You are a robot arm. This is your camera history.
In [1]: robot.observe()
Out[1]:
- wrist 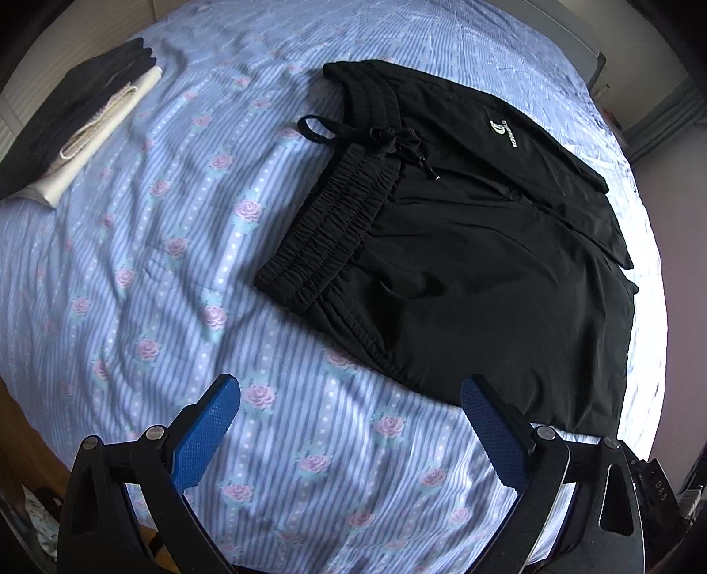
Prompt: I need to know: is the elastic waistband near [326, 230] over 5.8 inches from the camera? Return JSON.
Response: {"result": true}

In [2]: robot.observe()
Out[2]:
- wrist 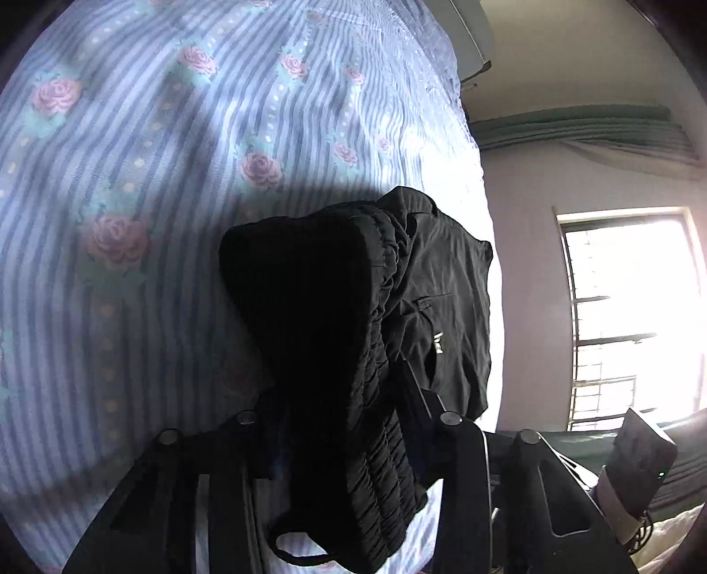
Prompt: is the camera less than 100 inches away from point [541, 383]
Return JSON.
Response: {"result": true}

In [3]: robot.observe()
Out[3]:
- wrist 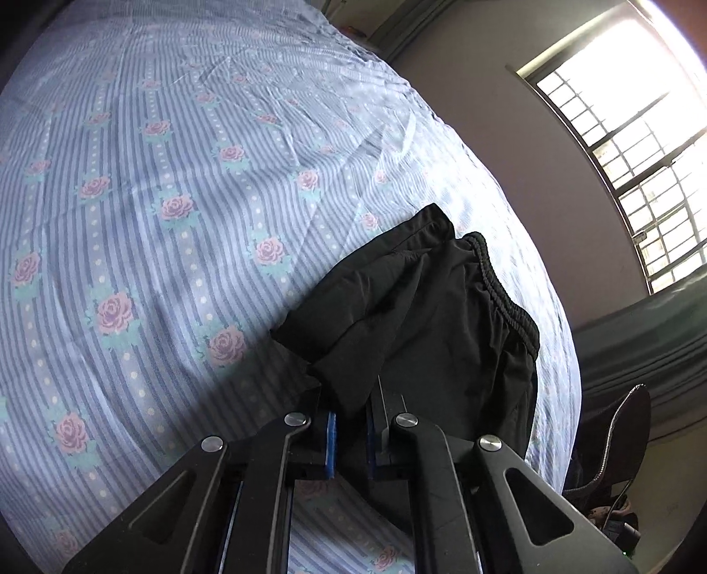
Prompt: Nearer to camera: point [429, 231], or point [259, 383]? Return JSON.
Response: {"result": "point [259, 383]"}

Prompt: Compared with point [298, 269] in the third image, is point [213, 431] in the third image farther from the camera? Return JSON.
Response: {"result": false}

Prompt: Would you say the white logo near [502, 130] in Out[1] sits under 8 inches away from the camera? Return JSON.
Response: {"result": false}

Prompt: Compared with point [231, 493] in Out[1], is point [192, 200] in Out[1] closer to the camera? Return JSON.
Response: {"result": false}

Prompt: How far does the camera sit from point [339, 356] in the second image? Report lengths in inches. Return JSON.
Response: {"result_in": 3.7}

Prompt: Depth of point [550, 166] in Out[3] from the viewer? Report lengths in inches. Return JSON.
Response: {"result_in": 39.8}

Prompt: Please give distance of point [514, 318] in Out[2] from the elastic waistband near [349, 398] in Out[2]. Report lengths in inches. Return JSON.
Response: {"result_in": 69.1}

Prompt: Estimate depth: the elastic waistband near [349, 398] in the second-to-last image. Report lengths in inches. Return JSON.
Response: {"result_in": 3.7}

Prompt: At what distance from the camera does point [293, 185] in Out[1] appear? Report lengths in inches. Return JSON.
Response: {"result_in": 8.4}

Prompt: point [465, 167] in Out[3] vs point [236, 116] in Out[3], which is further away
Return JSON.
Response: {"result": "point [465, 167] in Out[3]"}

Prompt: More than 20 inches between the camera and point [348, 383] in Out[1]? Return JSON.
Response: {"result": false}

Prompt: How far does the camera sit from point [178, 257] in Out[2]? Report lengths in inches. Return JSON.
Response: {"result_in": 3.1}

